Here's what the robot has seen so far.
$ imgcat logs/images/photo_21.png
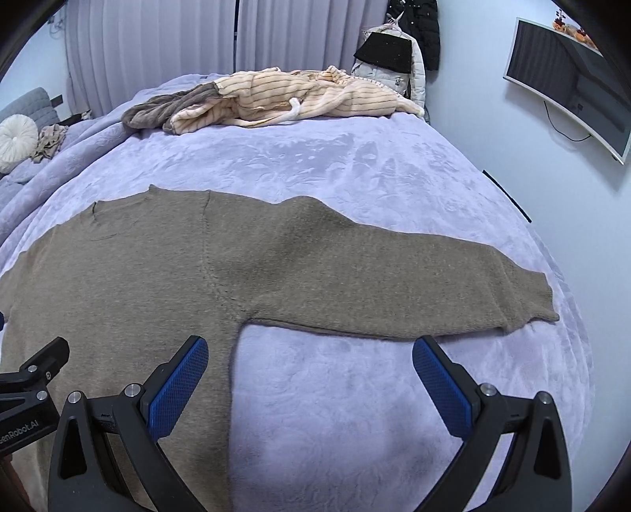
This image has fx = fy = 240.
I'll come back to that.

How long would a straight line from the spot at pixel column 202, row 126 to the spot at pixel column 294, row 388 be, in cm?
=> 55 centimetres
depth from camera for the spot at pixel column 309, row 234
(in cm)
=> 24 centimetres
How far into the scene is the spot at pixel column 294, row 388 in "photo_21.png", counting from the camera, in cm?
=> 16 centimetres
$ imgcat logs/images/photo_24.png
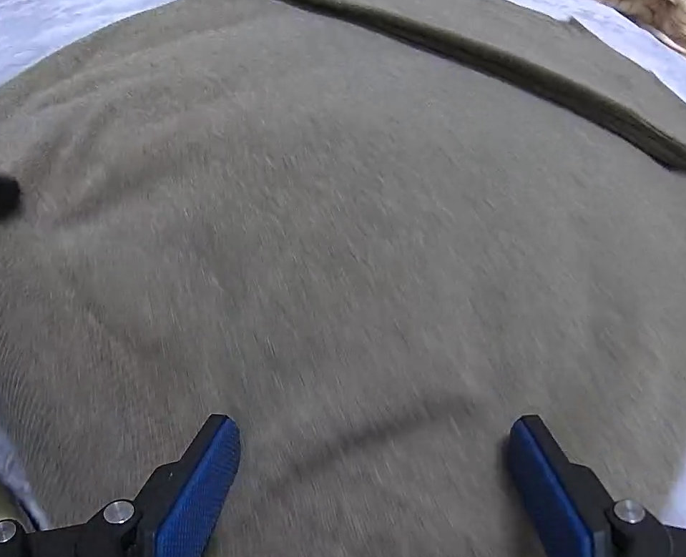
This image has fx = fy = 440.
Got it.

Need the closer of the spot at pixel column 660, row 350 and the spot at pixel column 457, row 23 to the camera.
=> the spot at pixel column 660, row 350
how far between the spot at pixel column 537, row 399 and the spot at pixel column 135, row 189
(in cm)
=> 16 centimetres
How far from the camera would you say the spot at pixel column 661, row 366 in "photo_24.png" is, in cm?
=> 12 centimetres
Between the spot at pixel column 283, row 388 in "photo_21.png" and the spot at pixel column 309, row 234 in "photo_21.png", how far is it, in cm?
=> 15 centimetres
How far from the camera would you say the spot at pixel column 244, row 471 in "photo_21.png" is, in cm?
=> 11 centimetres
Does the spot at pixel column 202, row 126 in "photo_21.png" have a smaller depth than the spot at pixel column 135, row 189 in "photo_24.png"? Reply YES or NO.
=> NO
